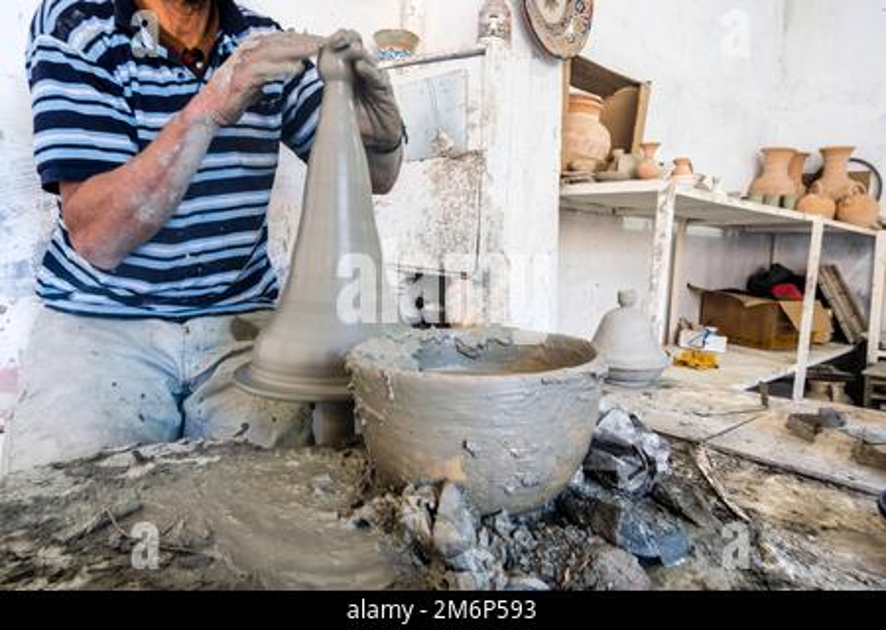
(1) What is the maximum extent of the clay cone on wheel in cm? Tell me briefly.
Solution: I'd put the clay cone on wheel at 45.9 cm.
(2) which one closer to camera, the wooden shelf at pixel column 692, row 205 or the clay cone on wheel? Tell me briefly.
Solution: the clay cone on wheel
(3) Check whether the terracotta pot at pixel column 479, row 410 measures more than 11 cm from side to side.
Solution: Yep.
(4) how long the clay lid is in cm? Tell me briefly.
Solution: 15.8 cm.
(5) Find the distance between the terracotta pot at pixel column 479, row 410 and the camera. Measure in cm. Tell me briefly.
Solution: It's roughly 76.1 cm from the lens.
